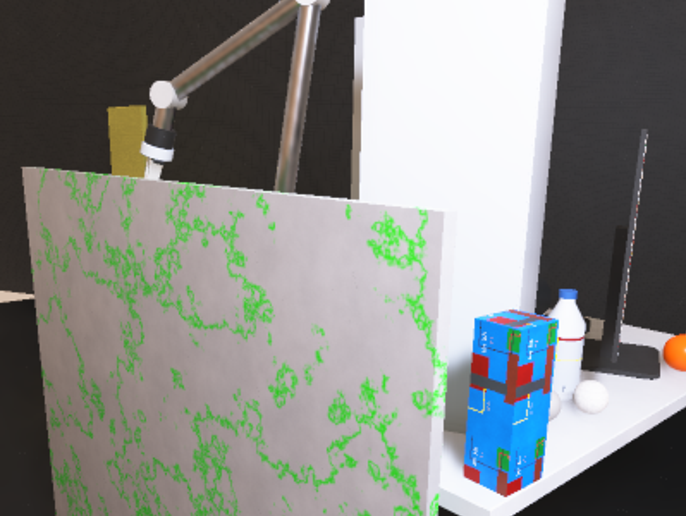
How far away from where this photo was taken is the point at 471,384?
0.84m

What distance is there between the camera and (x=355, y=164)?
1551 mm

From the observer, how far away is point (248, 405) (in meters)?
0.90

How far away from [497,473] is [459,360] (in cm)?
20.7

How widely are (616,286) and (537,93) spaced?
1.982 feet

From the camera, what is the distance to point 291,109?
4.486 ft

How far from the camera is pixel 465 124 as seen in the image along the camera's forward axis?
0.94 metres

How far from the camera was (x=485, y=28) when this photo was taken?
0.91m

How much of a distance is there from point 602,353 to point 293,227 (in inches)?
34.41

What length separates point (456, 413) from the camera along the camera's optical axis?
1000 millimetres

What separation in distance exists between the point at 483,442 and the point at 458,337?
0.19 metres

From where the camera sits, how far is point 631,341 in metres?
1.53

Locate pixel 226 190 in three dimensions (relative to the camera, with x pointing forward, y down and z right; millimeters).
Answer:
(887, -89, -155)

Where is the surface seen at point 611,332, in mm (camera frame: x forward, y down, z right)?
(1362, 157, 559)

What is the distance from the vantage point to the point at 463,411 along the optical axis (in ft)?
3.27

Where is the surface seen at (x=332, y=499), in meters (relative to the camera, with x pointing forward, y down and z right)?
(0.786, 0.297, -0.012)
